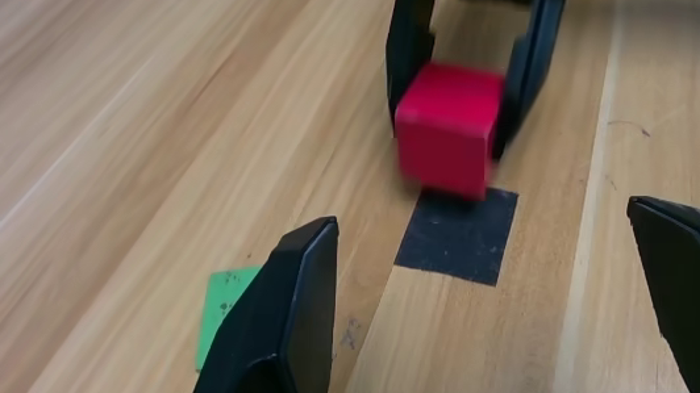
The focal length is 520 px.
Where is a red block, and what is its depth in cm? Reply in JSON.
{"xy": [445, 116], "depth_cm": 22.0}
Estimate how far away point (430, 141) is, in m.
0.227
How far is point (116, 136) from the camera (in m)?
0.317
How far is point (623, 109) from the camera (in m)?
0.292
